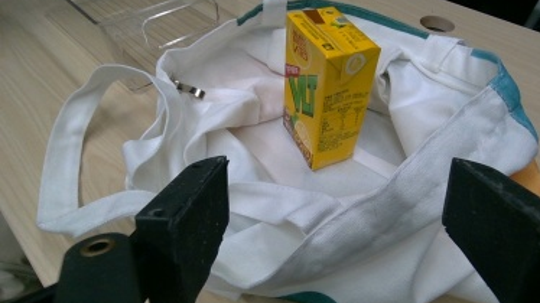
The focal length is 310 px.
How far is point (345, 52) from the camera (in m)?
0.189
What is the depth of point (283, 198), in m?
0.176
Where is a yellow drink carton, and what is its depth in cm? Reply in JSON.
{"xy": [325, 80], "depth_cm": 19.8}
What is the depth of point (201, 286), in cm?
7.8
